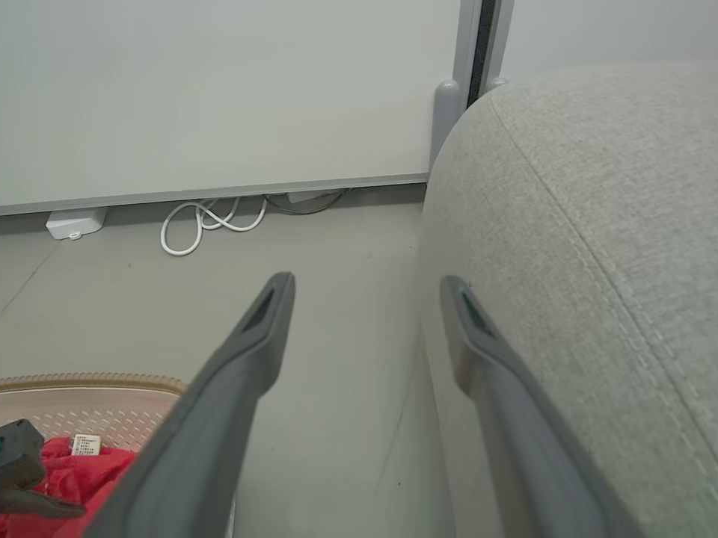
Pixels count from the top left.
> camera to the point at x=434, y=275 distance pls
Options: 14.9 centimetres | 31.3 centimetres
31.3 centimetres
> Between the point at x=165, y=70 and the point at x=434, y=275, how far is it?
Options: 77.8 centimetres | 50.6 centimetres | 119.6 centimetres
50.6 centimetres
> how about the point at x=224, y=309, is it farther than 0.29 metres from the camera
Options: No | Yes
Yes
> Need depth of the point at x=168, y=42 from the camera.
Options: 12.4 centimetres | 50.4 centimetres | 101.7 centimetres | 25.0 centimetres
50.4 centimetres
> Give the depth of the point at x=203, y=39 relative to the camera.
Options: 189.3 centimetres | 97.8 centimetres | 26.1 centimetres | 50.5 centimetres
50.5 centimetres
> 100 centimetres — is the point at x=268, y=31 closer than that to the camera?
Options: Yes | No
Yes
